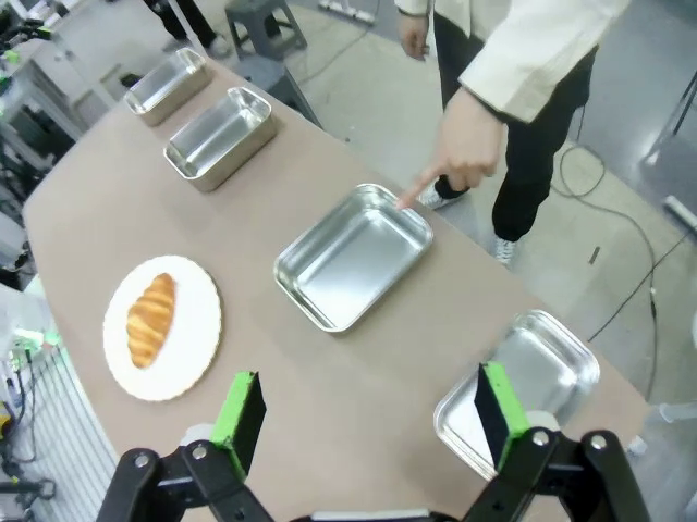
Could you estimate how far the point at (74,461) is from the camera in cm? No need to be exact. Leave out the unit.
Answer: 64
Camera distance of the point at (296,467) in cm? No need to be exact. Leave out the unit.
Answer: 45
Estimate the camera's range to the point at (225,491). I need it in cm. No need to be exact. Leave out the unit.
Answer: 8
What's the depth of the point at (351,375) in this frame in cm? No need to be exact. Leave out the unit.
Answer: 48
